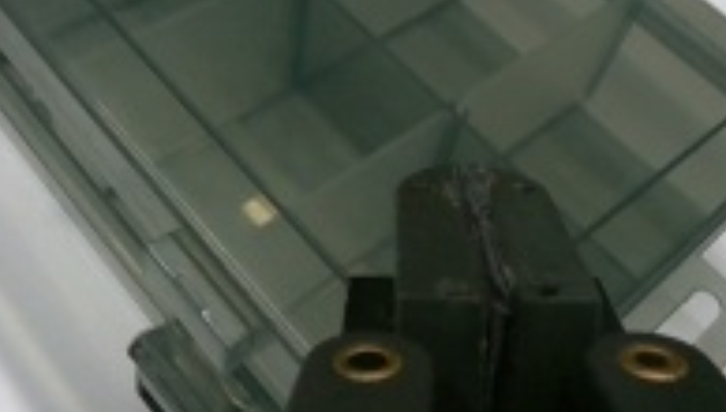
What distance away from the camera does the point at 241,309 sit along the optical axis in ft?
0.413

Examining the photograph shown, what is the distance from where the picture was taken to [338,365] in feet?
0.232

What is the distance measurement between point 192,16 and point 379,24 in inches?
2.70

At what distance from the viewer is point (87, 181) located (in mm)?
145

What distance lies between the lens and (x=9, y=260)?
0.175m

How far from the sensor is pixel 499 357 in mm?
79

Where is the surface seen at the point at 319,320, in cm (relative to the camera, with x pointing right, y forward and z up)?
(-0.6, 11.6, -1.6)

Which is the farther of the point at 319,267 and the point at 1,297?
the point at 1,297

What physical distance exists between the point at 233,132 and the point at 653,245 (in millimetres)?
101

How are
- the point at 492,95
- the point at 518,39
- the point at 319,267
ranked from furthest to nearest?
the point at 518,39 → the point at 492,95 → the point at 319,267

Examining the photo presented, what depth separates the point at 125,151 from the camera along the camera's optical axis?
139 mm

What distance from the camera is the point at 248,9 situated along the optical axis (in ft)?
0.569

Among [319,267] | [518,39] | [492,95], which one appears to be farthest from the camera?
[518,39]

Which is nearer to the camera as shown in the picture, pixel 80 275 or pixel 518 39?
pixel 80 275

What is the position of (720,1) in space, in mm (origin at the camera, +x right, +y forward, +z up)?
(115, 256, 66)

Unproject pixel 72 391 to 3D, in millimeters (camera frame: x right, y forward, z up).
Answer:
(-57, 162, -36)

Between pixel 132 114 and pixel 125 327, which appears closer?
pixel 132 114

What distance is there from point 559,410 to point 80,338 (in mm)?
119

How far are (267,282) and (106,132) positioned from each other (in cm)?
3.9

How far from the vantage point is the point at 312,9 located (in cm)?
18.1

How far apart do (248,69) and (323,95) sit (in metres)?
0.020

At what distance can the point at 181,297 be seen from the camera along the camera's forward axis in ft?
0.434

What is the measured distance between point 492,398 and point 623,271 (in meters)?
0.073
